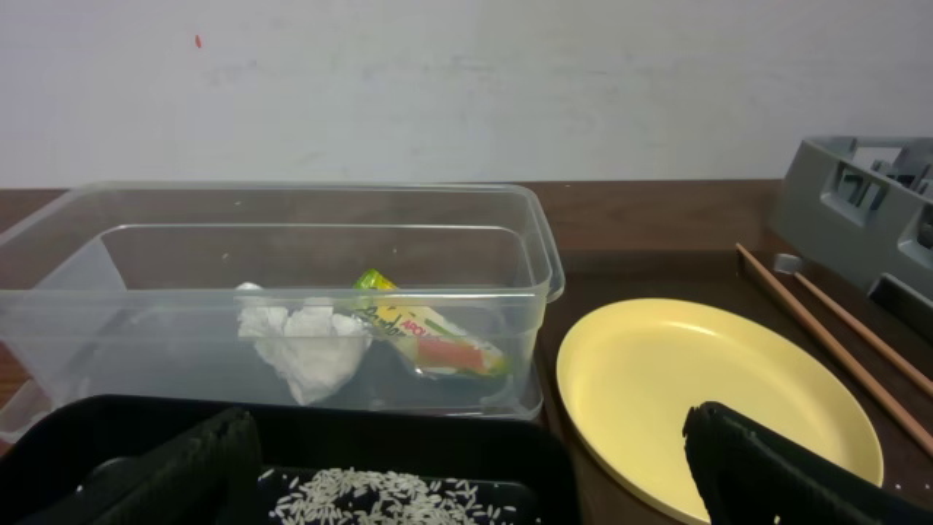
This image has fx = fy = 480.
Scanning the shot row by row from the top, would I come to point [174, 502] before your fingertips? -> no
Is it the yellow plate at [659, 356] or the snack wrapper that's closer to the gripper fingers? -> snack wrapper
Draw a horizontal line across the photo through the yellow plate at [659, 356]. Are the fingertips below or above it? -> below
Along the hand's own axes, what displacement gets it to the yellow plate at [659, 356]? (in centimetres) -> right: 13.9, down: 14.1, forward: 20.9
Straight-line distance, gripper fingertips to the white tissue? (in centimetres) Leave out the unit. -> 18.3
